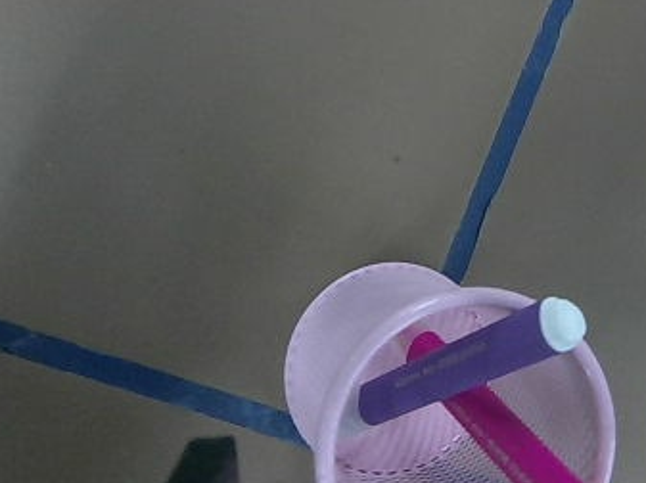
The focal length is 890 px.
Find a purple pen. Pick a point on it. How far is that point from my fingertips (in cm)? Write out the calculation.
Where the fingertips would meet: pixel (503, 452), depth ≈ 16.0 cm
Purple pen: pixel (547, 330), depth ≈ 24.4 cm
Forward = object depth - fingertip depth = 24.4 - 16.0 = 8.4 cm
Right of the fingertips ≈ 1.8 cm
Down from the fingertips ≈ -0.3 cm
Total distance = √(forward² + right² + down²) = √(8.4² + 1.8² + (-0.3)²) = 8.6 cm
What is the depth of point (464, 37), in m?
0.36
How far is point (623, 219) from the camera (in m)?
0.38
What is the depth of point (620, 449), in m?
0.38
